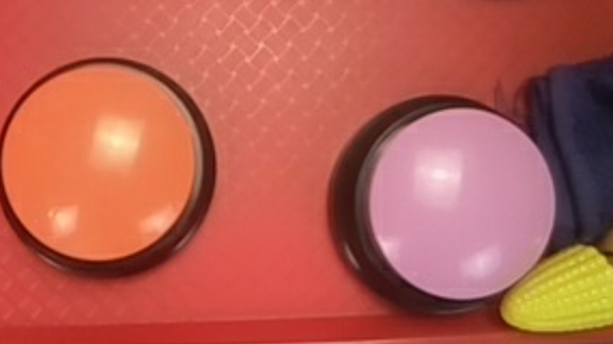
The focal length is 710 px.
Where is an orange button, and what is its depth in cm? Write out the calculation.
Pixel: (104, 160)
Edges: (96, 267), (115, 61)
Apparent size = √((115 - 96)² + (267 - 61)²) = 207 px
Physical size ≈ 7.6 cm
Distance from the camera = focal length × physical size / apparent size = 710 × 7.6 / 207 = 26.1 cm
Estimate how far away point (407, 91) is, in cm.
29.3
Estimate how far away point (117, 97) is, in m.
0.26
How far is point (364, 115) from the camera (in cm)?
29.3
